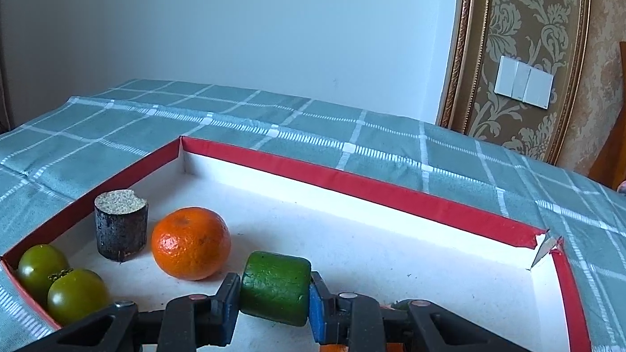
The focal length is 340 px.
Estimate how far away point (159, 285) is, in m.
0.185
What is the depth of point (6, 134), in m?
0.382
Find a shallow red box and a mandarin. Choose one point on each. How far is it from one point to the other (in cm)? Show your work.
Shallow red box: at (365, 183), depth ≈ 23.7 cm
Mandarin: at (191, 243), depth ≈ 17.2 cm
Offset across the image ≈ 11.6 cm
Depth offset = 23.7 - 17.2 = 6.5 cm
Distance = √(offset across the image² + depth offset²) = √(11.6² + 6.5²) = 13.3 cm
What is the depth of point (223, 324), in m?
0.094
